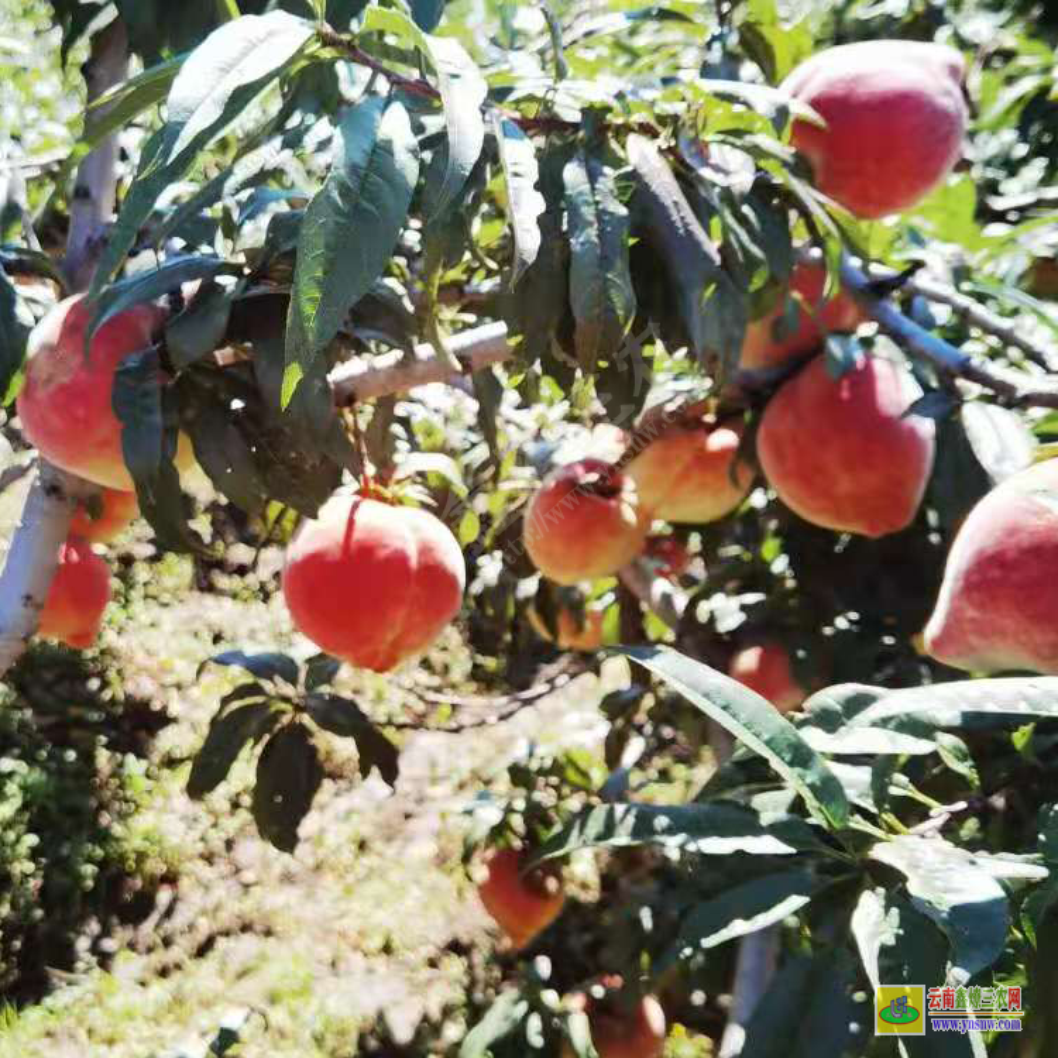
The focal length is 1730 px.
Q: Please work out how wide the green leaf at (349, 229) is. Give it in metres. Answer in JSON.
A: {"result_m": 0.032}
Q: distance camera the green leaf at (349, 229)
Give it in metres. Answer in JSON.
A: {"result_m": 0.585}
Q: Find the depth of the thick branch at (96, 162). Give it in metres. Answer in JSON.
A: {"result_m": 0.906}
